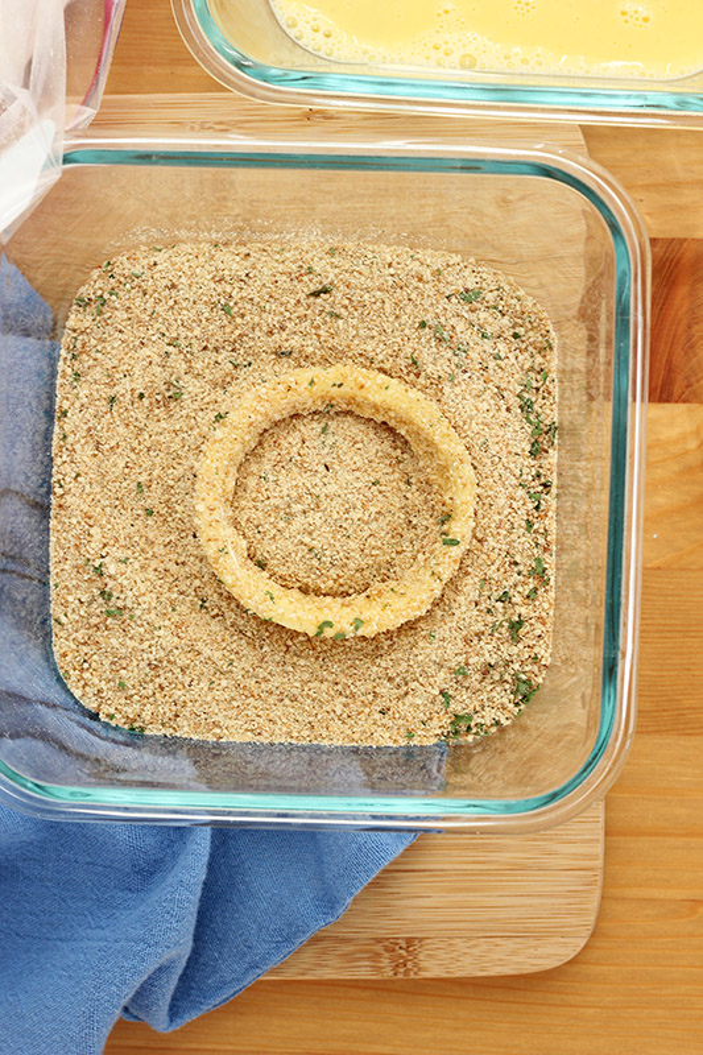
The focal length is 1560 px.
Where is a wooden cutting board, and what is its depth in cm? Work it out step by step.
Position in the image: (437, 871)
Edges: (298, 112), (483, 969)
Size in the image = √((483 - 298)² + (969 - 112)²) = 877 px
Actual size ≈ 26.0 cm
Distance from the camera = focal length × actual size / size in the image = 1560 × 26.0 / 877 = 46.2 cm
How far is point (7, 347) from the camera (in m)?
0.450
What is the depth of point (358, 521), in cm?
45.0
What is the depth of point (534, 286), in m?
0.455
